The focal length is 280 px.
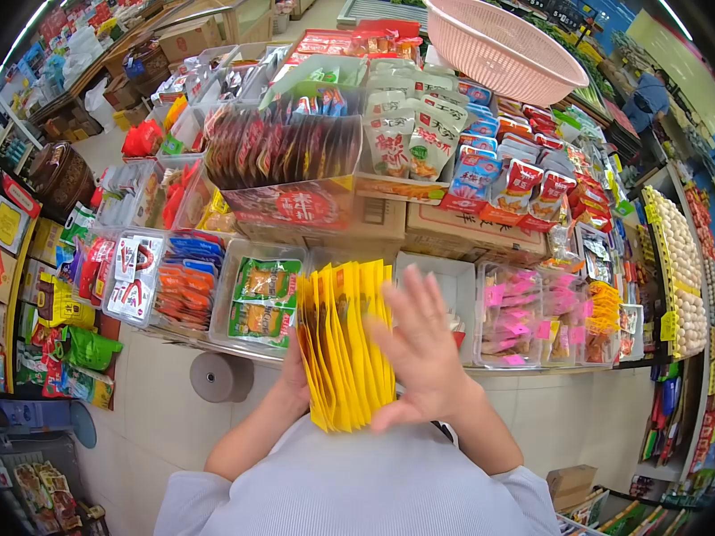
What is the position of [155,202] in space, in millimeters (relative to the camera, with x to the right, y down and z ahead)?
(-532, -175, 566)

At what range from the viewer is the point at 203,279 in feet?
1.42

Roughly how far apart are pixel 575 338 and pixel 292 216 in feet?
2.10

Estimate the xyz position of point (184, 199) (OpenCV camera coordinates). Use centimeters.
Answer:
(-36.9, -14.6, 49.0)

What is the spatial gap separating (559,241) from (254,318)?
677mm

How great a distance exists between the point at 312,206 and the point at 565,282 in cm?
55.3

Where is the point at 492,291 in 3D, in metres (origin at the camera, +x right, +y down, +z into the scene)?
(0.243, 0.042, 0.450)

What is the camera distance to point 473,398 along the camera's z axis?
0.25 metres

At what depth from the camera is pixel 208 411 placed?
1005 millimetres

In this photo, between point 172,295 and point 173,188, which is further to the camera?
point 173,188

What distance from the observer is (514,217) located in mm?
404

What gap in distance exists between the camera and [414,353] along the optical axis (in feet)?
0.68

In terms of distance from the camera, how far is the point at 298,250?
1.626ft

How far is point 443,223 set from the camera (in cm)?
43.0

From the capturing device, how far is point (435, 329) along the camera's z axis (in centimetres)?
23.0

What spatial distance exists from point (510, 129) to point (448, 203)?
0.573 ft

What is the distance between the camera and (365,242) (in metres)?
0.46

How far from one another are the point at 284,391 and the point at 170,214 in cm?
41.8

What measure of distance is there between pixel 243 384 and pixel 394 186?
1.05 metres
